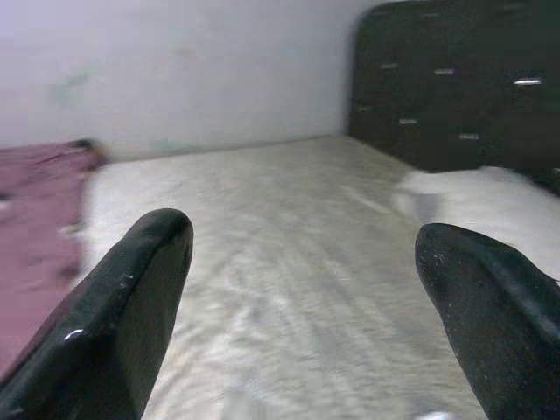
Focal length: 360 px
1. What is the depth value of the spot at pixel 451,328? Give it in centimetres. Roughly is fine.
9 cm, roughly.
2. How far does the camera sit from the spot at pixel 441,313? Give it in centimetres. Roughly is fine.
Somewhere near 9 cm.
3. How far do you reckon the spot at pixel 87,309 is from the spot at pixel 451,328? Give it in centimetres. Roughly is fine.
It's about 8 cm.
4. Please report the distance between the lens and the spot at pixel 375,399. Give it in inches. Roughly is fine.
Estimated at 19 in.
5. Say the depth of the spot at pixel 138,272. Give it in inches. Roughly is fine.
Maybe 3 in.
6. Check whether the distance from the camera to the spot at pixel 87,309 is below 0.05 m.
No.
